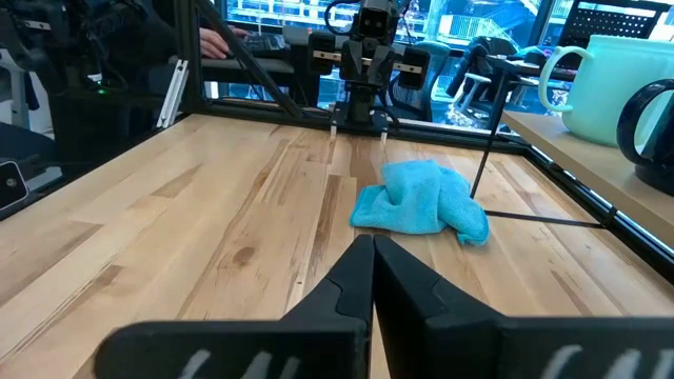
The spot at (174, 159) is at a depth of 53.0 centimetres.
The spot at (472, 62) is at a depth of 328.7 centimetres.
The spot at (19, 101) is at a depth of 138.1 centimetres.
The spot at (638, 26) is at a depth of 194.0 centimetres.
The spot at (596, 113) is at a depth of 31.5 centimetres.
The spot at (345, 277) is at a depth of 7.5 centimetres.
